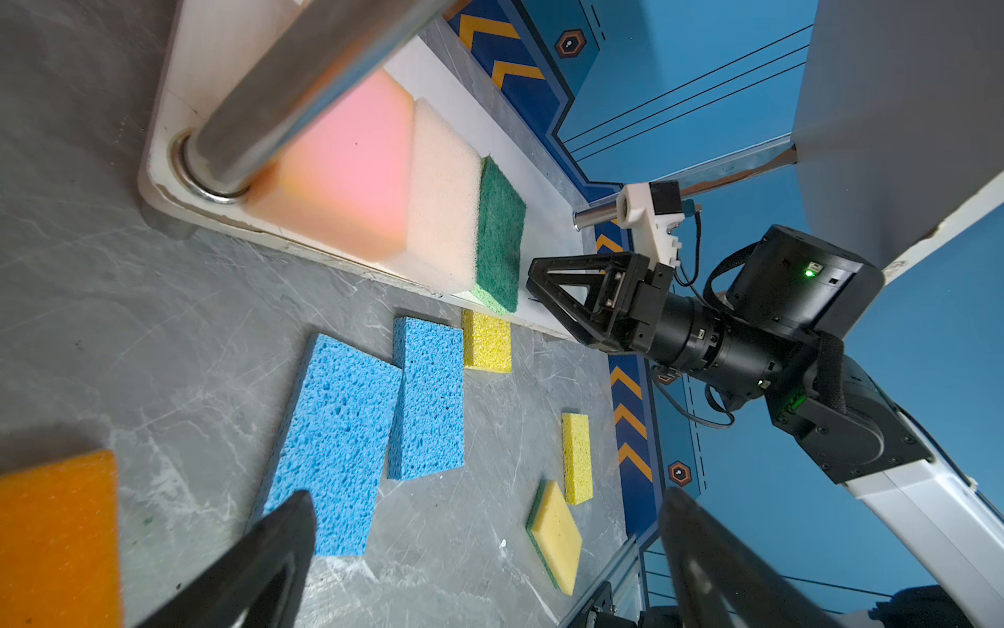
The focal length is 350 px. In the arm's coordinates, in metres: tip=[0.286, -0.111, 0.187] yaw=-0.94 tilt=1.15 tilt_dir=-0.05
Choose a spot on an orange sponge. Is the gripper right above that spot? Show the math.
Orange sponge: pixel (78, 513)
Going straight down, the gripper lands at: (217, 474)
Gap right in the picture ≈ -0.051 m
Gap up in the picture ≈ -0.009 m
Picture right, in the arm's axes = (cos(yaw), sin(yaw)) = (cos(-0.94), sin(-0.94)) = (0.590, -0.808)
Picture up, in the arm's axes = (-sin(yaw), cos(yaw)) = (0.808, 0.590)
Move = gap right × picture right + gap up × picture up = -0.051 × (0.590, -0.808) + (-0.009) × (0.808, 0.590) = (-0.037, 0.036) m
New position = tip + move = (0.286, -0.111) + (-0.037, 0.036) = (0.249, -0.075) m
Distance to move = √((-0.037)² + 0.036²) = 0.052 m
Lined up (within 0.02 m)? 0.052 ≥ 0.02, so no
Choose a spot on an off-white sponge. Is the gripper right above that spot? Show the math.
Off-white sponge: pixel (434, 260)
Going straight down, the gripper lands at: (217, 474)
Gap right in the picture ≈ 0.061 m
Gap up in the picture ≈ 0.116 m
Picture right, in the arm's axes = (cos(yaw), sin(yaw)) = (cos(-0.94), sin(-0.94)) = (0.590, -0.808)
Picture up, in the arm's axes = (-sin(yaw), cos(yaw)) = (0.808, 0.590)
Move = gap right × picture right + gap up × picture up = 0.061 × (0.590, -0.808) + 0.116 × (0.808, 0.590) = (0.130, 0.019) m
New position = tip + move = (0.286, -0.111) + (0.130, 0.019) = (0.416, -0.092) m
Distance to move = √(0.130² + 0.019²) = 0.131 m
Lined up (within 0.02 m)? 0.131 ≥ 0.02, so no
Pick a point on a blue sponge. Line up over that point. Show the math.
Blue sponge: pixel (426, 433)
Going straight down, the gripper lands at: (217, 474)
Gap right in the picture ≈ 0.141 m
Gap up in the picture ≈ 0.020 m
Picture right, in the arm's axes = (cos(yaw), sin(yaw)) = (cos(-0.94), sin(-0.94)) = (0.590, -0.808)
Picture up, in the arm's axes = (-sin(yaw), cos(yaw)) = (0.808, 0.590)
Move = gap right × picture right + gap up × picture up = 0.141 × (0.590, -0.808) + 0.020 × (0.808, 0.590) = (0.099, -0.102) m
New position = tip + move = (0.286, -0.111) + (0.099, -0.102) = (0.385, -0.213) m
Distance to move = √(0.099² + (-0.102)²) = 0.142 m
Already lined up (within 0.02 m)? 0.142 ≥ 0.02, so no
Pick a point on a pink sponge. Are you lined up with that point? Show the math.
Pink sponge: pixel (332, 190)
Going straight down, the gripper lands at: (217, 474)
Gap right in the picture ≈ -0.014 m, ignoring height (the point only appears right of the landing spot because of the viewpoint)
Gap up in the picture ≈ 0.119 m
Picture right, in the arm's axes = (cos(yaw), sin(yaw)) = (cos(-0.94), sin(-0.94)) = (0.590, -0.808)
Picture up, in the arm's axes = (-sin(yaw), cos(yaw)) = (0.808, 0.590)
Move = gap right × picture right + gap up × picture up = -0.014 × (0.590, -0.808) + 0.119 × (0.808, 0.590) = (0.088, 0.082) m
New position = tip + move = (0.286, -0.111) + (0.088, 0.082) = (0.374, -0.029) m
Distance to move = √(0.088² + 0.082²) = 0.120 m
Lined up (within 0.02 m)? 0.120 ≥ 0.02, so no
